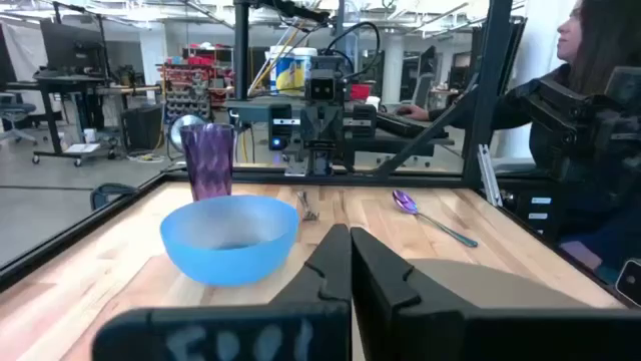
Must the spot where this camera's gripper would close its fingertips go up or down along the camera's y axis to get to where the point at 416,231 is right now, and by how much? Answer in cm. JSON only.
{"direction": "down", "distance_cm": 4.7}

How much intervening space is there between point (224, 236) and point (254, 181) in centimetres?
21.0

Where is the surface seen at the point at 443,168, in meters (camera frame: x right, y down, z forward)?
(0.257, -0.031, 0.695)

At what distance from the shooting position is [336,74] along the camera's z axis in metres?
0.51

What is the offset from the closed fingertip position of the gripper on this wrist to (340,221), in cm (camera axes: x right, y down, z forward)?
(1.4, 3.5, 35.9)

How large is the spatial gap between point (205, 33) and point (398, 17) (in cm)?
206.6

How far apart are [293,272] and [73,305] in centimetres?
21.3

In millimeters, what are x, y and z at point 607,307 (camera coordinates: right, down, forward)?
(281, 123, 318)

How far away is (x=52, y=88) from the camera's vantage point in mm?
3052

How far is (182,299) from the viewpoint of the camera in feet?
1.04

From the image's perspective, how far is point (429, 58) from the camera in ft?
9.95

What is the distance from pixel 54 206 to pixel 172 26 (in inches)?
89.73

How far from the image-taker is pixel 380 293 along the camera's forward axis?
0.225 ft

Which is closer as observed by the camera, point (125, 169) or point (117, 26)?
point (125, 169)

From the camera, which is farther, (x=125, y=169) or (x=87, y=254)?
(x=125, y=169)

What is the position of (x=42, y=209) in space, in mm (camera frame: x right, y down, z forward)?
(-1863, 171, 2125)

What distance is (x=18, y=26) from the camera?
311.8cm

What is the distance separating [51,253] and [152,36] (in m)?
3.92

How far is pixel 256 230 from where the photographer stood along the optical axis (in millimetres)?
417

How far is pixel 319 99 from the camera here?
0.52 meters

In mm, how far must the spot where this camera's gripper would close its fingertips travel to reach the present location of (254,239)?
330

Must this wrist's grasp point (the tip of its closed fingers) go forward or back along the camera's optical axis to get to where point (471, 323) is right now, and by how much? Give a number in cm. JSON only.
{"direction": "back", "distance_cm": 7.3}

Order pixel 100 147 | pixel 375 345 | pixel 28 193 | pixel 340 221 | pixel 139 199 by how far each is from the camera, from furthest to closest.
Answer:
pixel 100 147, pixel 28 193, pixel 139 199, pixel 340 221, pixel 375 345

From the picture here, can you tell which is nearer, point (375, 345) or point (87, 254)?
point (375, 345)

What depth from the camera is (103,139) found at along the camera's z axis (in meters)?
3.44

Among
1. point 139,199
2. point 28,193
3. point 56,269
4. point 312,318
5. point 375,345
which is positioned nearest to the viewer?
point 312,318

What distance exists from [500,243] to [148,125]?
3.73 metres
